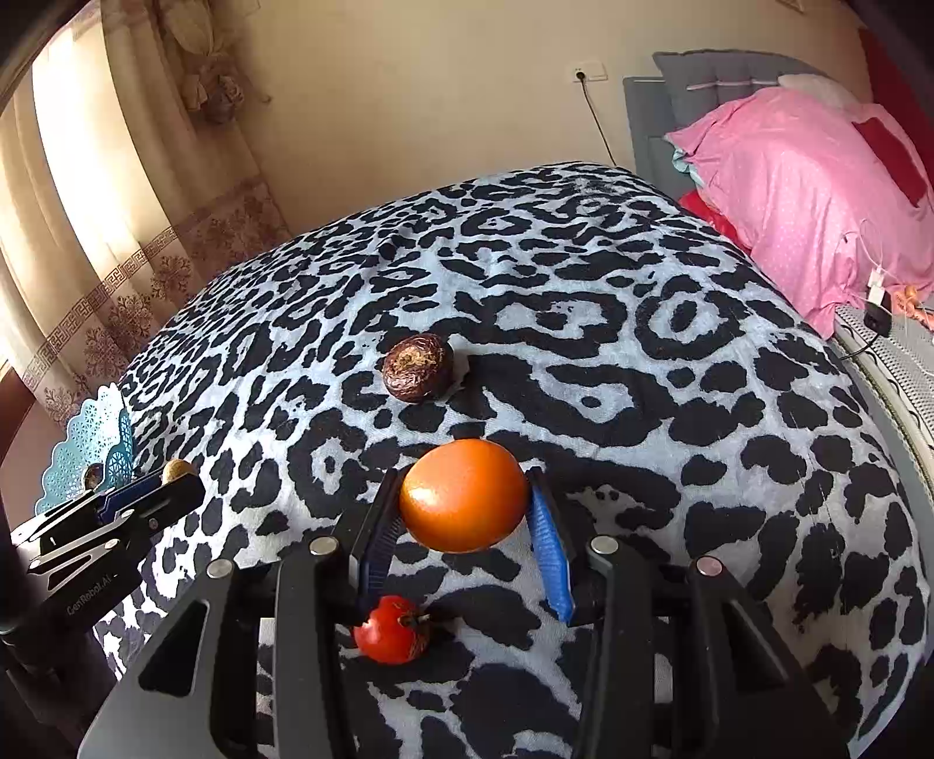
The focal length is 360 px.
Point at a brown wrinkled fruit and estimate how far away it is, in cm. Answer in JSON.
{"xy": [420, 365], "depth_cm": 18.5}
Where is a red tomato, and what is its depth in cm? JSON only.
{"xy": [394, 636], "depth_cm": 9.9}
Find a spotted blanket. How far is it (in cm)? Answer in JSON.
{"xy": [627, 354], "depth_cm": 17.8}
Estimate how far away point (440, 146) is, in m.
1.319
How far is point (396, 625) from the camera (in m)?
0.102
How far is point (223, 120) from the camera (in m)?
0.951
